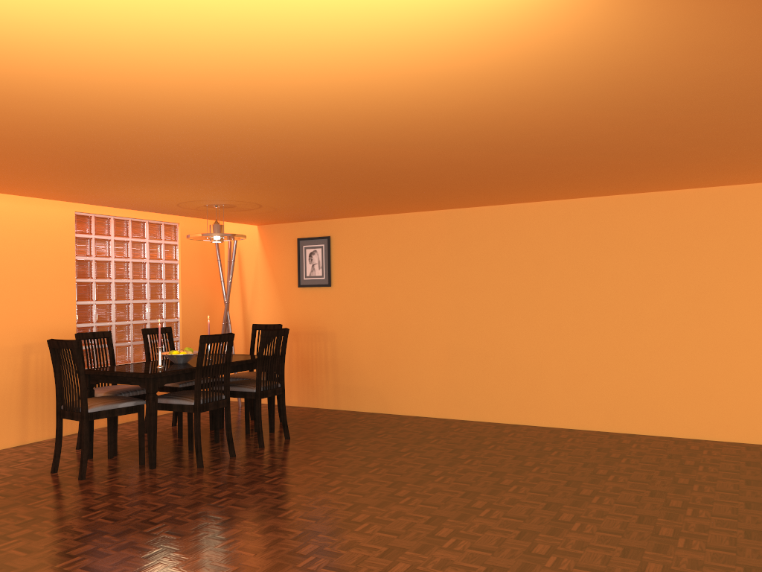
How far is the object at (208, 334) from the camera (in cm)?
486.2
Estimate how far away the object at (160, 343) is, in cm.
434.8
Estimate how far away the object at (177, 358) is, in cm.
461.4
